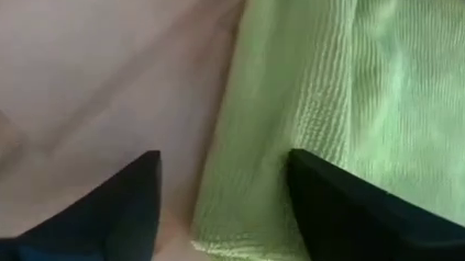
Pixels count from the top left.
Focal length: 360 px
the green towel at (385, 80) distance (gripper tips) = 7 centimetres
